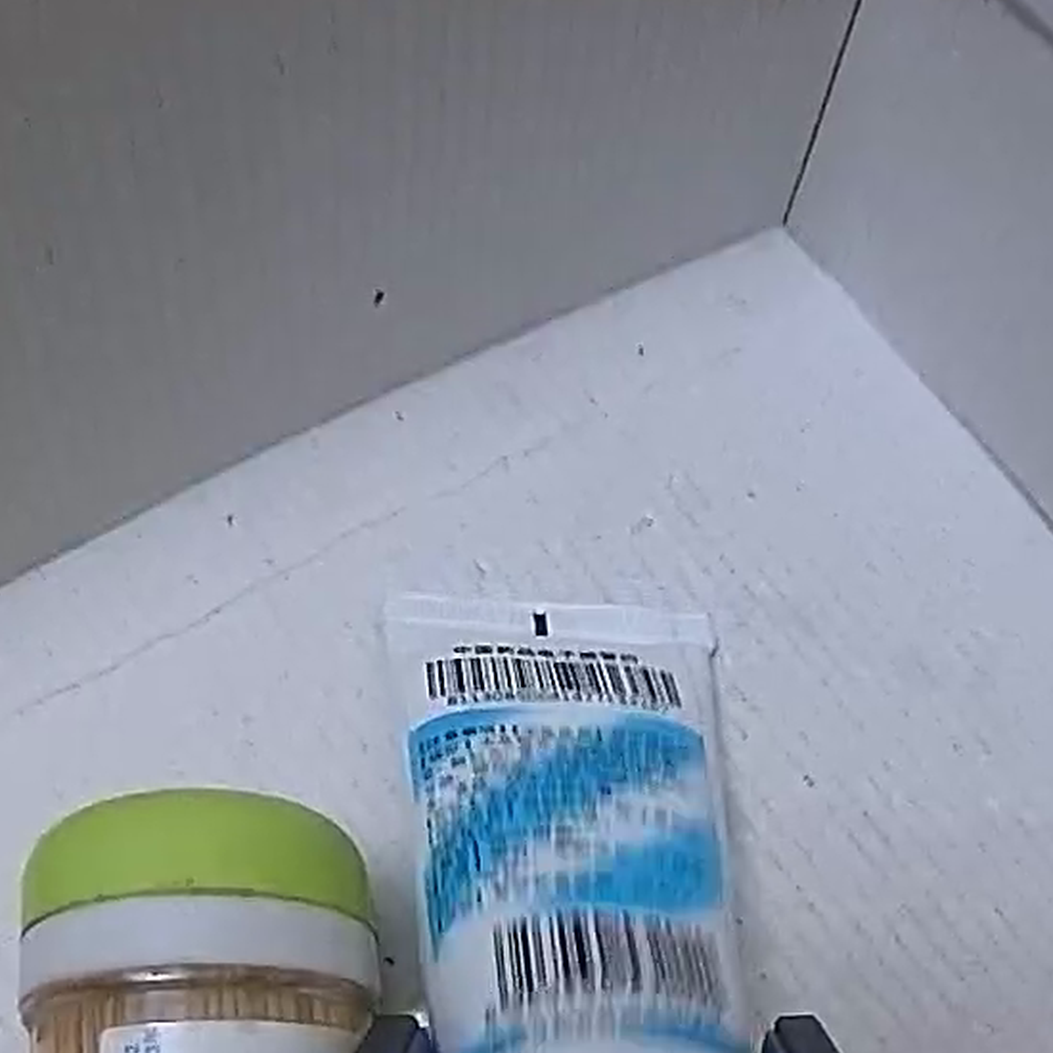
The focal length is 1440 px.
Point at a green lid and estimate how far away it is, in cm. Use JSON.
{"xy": [150, 845], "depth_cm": 16.0}
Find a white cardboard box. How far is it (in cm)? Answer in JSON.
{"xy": [757, 203], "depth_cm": 26.4}
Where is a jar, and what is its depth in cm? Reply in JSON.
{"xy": [192, 931], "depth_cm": 15.6}
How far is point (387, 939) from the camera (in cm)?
20.3
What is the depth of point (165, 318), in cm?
19.6
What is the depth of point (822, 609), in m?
0.241
